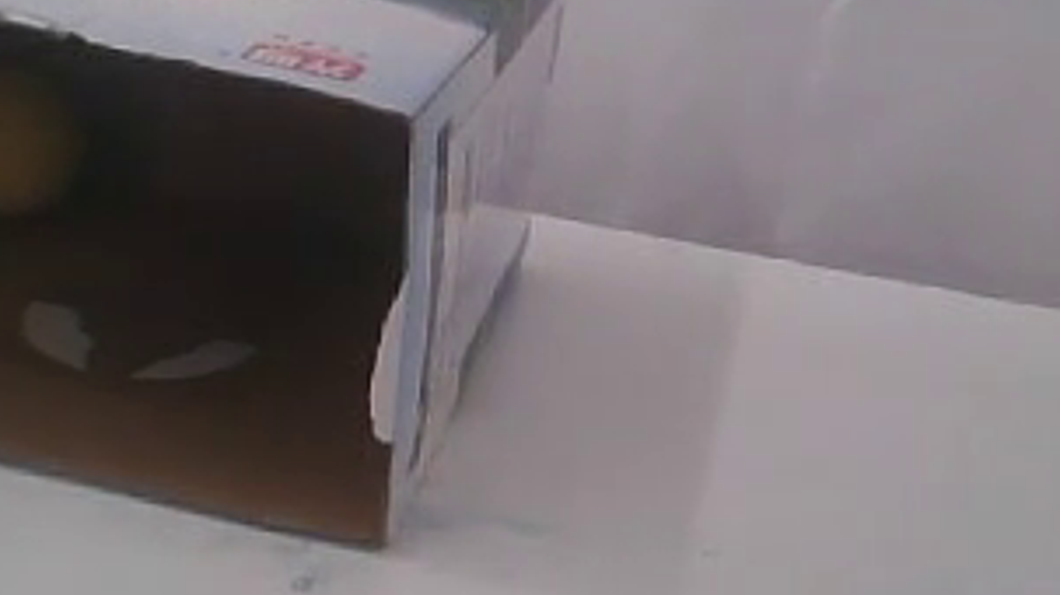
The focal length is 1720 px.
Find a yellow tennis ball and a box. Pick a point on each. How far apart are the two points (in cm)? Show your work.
Yellow tennis ball: pixel (8, 134), depth ≈ 64.4 cm
Box: pixel (232, 327), depth ≈ 60.3 cm
Difference across the image ≈ 11.4 cm
Depth difference = 64.4 − 60.3 = 4.1 cm
Total distance = √(difference across the image² + depth difference²) = √(11.4² + 4.1²) = 12.1 cm
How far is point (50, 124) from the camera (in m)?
0.649
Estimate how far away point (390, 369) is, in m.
0.461
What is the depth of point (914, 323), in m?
0.677
